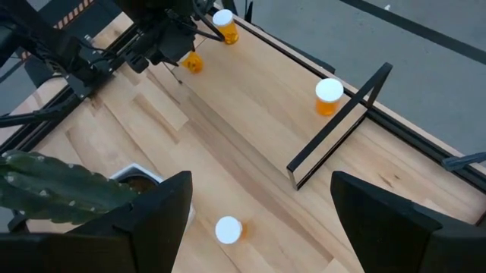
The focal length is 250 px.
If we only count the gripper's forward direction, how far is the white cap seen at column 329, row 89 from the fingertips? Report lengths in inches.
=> 12.6 in.
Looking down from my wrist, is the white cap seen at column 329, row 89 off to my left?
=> No.
